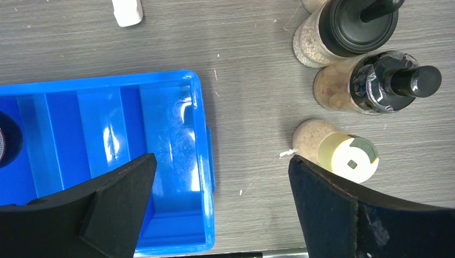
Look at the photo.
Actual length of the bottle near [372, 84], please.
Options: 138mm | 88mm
138mm

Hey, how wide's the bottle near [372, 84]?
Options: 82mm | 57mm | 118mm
57mm

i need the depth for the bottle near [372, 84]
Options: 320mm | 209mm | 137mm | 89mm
209mm

